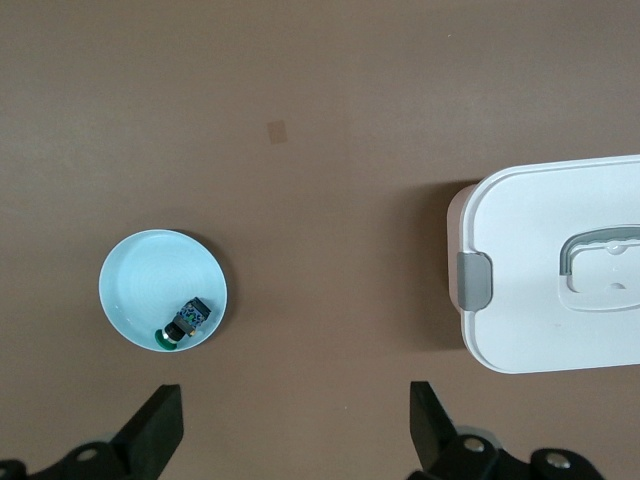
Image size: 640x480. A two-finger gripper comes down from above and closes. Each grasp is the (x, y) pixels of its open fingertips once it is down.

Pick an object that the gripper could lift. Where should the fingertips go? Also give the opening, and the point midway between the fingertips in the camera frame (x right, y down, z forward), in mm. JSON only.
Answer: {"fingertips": [[176, 303], [208, 342]], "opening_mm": 77, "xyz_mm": [-196, 119, 581]}

